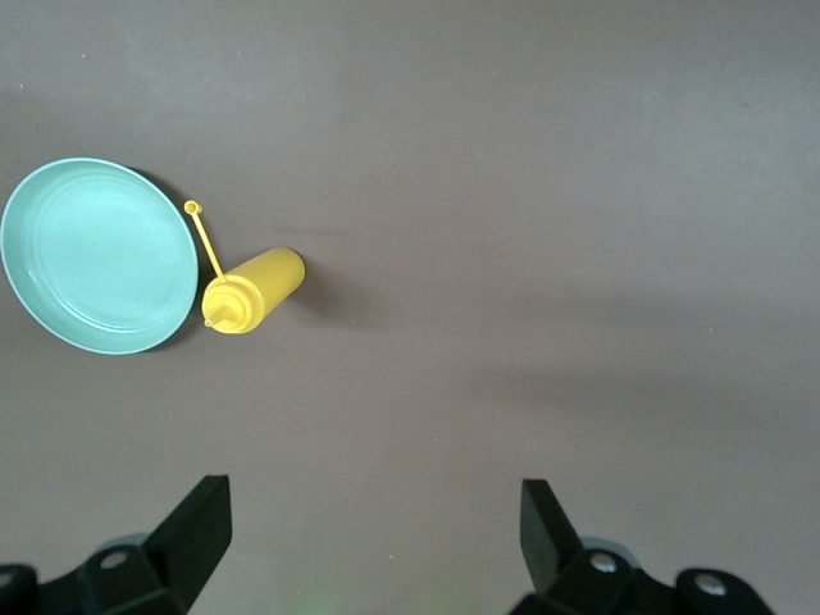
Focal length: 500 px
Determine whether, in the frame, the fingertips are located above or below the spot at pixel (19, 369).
Below

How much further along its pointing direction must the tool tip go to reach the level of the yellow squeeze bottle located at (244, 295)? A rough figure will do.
Approximately 9 inches

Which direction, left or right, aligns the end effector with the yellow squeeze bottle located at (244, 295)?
Left

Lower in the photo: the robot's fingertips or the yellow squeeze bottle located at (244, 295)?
The robot's fingertips

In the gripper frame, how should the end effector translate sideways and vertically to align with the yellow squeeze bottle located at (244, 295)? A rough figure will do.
5 inches to the left; 2 inches up

